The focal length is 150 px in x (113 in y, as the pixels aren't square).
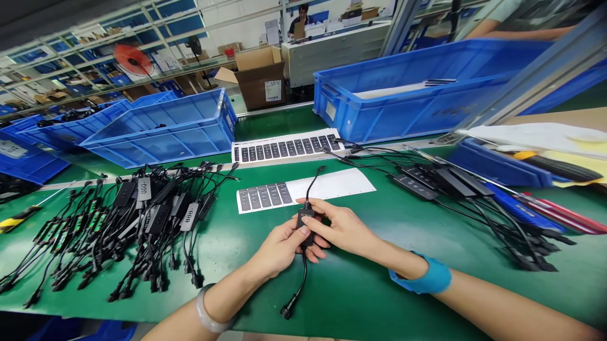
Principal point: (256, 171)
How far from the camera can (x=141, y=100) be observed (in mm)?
1375

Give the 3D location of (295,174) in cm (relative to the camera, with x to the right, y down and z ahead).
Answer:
(10.3, 1.0, 39.4)

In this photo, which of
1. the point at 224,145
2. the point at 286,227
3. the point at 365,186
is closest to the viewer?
the point at 286,227

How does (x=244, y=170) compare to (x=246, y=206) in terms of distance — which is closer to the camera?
(x=246, y=206)

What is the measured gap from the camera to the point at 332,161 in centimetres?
39.7

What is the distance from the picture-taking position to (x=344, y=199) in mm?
325

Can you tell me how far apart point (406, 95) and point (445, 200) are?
0.948 ft

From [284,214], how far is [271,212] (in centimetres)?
2.9

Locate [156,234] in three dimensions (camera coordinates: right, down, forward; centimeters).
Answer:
(-21.2, 17.9, 31.8)

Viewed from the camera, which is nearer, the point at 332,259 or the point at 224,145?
the point at 332,259

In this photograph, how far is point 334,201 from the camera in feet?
1.08

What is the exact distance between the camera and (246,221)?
33.5 centimetres

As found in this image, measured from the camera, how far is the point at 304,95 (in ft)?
2.44

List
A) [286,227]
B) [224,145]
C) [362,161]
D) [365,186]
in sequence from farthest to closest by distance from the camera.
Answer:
[224,145], [362,161], [365,186], [286,227]

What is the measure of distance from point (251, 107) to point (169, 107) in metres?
0.38

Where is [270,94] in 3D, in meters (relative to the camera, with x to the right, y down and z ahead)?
(0.063, -0.479, 0.702)

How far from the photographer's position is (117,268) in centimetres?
32.2

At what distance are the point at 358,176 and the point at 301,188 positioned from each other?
0.14m

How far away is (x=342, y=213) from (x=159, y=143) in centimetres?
57.4

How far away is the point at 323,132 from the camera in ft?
1.53

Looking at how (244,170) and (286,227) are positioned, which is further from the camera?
(244,170)

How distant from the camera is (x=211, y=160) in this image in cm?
60.6

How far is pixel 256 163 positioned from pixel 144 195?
0.30 metres
